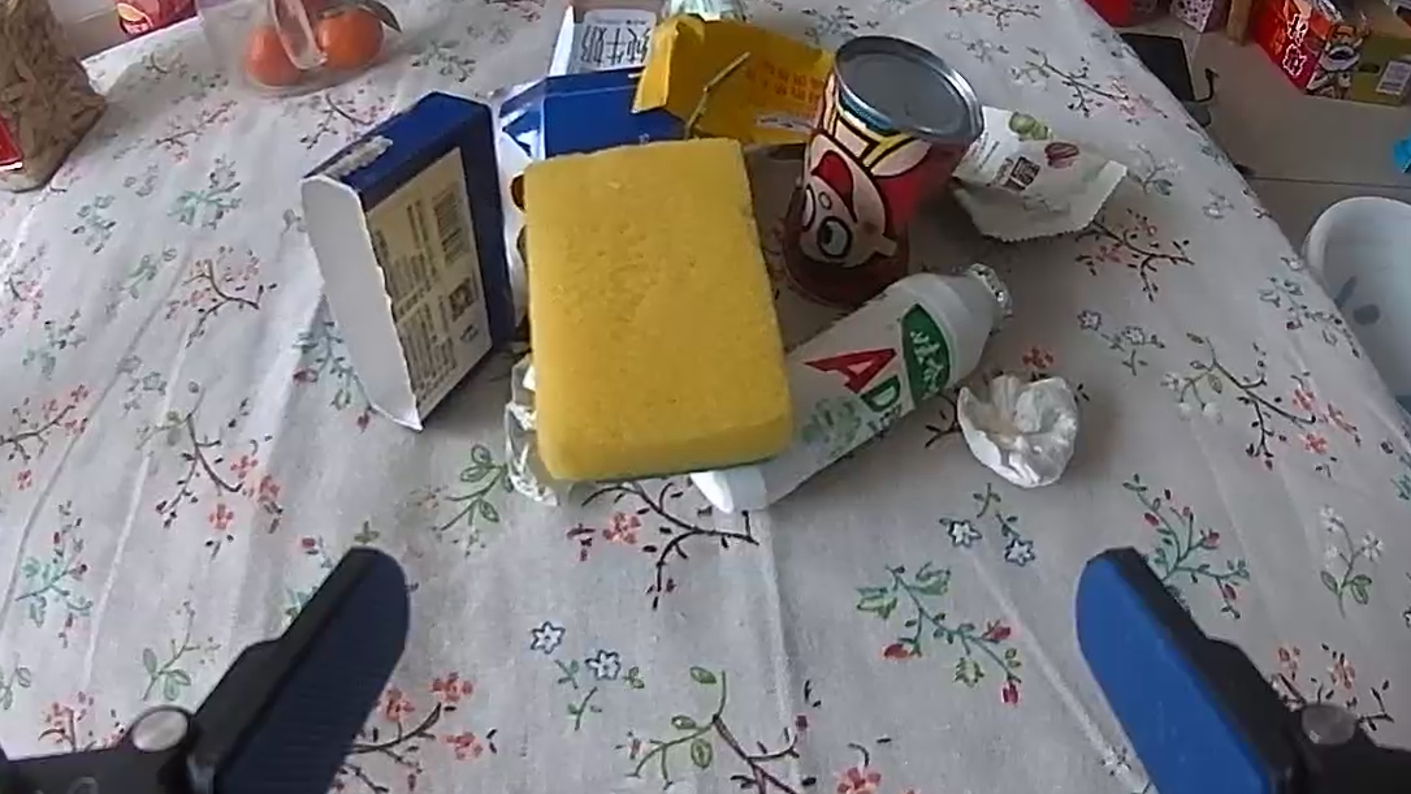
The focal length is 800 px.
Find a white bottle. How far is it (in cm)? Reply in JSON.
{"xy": [909, 345], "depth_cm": 22.9}
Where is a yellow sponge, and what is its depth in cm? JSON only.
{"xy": [656, 352], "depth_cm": 18.3}
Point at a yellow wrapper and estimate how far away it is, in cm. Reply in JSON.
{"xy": [765, 99], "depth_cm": 30.8}
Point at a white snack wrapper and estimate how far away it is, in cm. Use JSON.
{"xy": [1025, 181], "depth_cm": 30.9}
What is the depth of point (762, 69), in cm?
31.0
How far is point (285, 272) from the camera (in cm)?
29.0
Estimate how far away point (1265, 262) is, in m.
0.296
